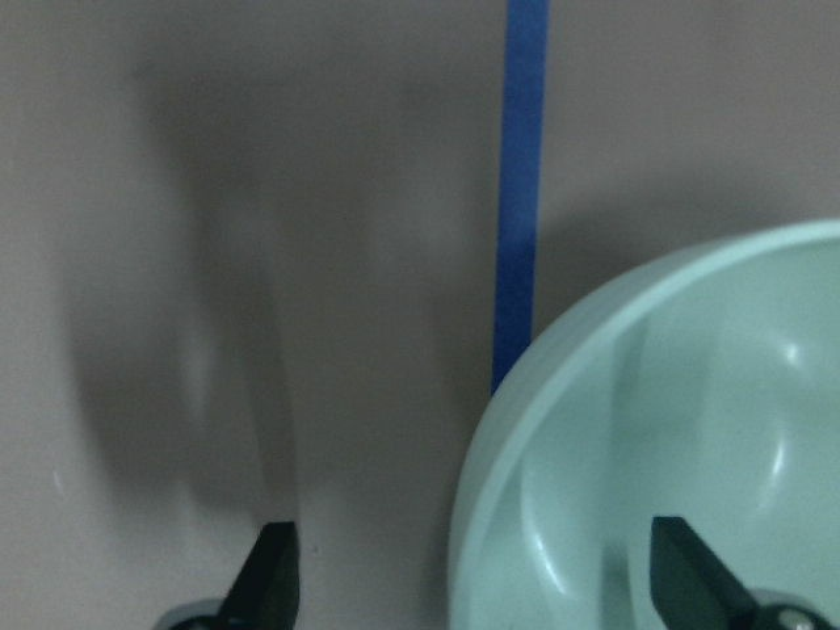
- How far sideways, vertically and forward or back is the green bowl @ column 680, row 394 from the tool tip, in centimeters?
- Right 5.5 cm, up 3.7 cm, forward 0.3 cm.
